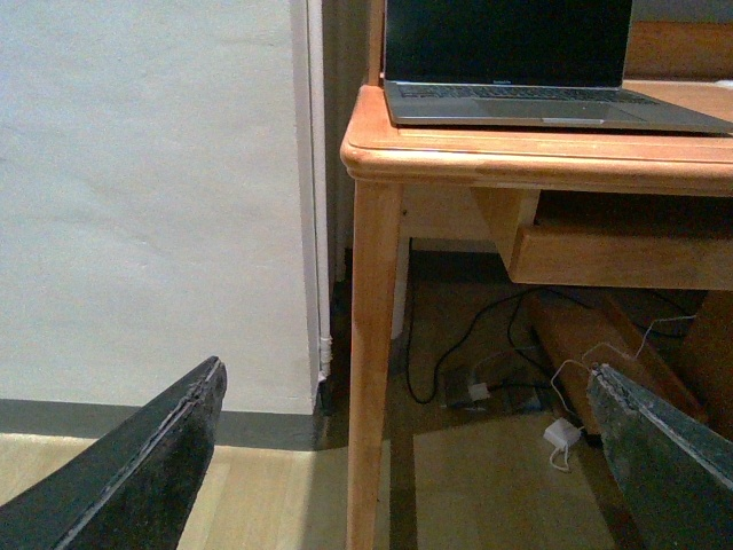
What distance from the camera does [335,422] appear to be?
41.86 inches

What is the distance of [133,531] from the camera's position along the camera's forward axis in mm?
68

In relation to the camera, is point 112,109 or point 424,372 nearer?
point 112,109

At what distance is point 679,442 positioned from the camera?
0.075 metres

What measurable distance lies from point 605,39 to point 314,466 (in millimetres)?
889

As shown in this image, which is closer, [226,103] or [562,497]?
[226,103]

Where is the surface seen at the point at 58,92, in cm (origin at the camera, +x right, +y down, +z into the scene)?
(-40.9, -25.2, 60.3)

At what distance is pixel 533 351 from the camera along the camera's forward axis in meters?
1.309

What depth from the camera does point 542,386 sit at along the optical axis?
1.180 m

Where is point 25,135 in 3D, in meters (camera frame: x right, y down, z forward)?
(-0.477, -0.204, 0.634)

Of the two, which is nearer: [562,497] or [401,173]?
[401,173]

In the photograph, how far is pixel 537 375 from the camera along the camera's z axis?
122.0 cm

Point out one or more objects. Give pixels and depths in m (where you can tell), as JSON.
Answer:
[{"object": "laptop", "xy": [515, 70]}, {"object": "white adapter", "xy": [562, 435], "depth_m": 1.018}, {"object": "white wall", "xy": [148, 195], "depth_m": 0.680}]

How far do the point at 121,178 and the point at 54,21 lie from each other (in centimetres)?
20.2

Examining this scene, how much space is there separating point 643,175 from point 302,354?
64.7cm

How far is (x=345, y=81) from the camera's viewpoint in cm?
90.8

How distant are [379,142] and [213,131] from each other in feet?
1.233

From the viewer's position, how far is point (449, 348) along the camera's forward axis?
131.1cm
